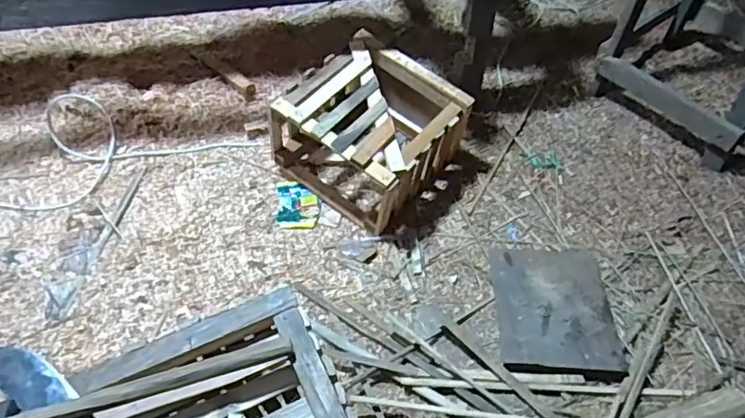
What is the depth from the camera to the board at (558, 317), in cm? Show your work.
Opposite edges: (489, 251), (626, 370)
True size across the line of sight: about 33.3 cm
Apparent size = sqrt((626 - 489)^2 + (370 - 251)^2) = 181 px
Focal length: about 540 px
Distance from the camera = focal length * true size / apparent size = 540 * 33.3 / 181 = 99.3 cm
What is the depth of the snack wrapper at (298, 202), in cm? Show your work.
Opposite edges: (294, 182), (294, 229)
True size across the line of sight: about 10.3 cm
Apparent size = 229 - 182 = 47 px
Distance from the camera = focal length * true size / apparent size = 540 * 10.3 / 47 = 118.3 cm
